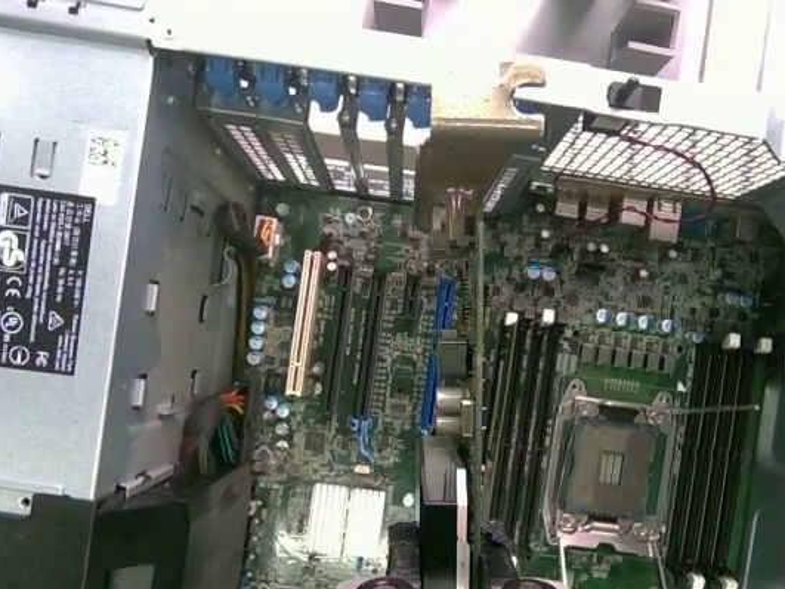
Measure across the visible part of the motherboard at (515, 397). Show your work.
Actual span ~ 29.1 cm
Edges: (248, 385), (755, 409)
Span in pixels = sqrt((755 - 248)**2 + (409 - 385)**2) = 508 px
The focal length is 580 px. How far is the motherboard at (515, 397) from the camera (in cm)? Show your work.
Distance from the camera = focal length * actual span / span in pixels = 580 * 29.1 / 508 = 33.2 cm
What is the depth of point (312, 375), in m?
0.351
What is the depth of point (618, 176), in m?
0.314
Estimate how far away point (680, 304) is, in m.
0.361
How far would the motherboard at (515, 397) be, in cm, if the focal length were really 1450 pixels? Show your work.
Distance from the camera = focal length * actual span / span in pixels = 1450 * 29.1 / 508 = 83.1 cm
